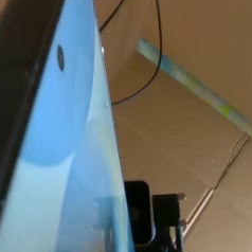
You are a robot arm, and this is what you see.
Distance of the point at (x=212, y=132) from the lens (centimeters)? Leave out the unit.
104.6
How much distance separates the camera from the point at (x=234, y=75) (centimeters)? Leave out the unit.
90.8
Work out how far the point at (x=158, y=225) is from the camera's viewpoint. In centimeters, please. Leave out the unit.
22.1
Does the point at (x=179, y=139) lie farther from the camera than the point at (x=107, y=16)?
Yes
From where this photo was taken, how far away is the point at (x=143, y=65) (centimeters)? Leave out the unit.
108.1
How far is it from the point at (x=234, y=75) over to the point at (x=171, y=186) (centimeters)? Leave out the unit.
35.5
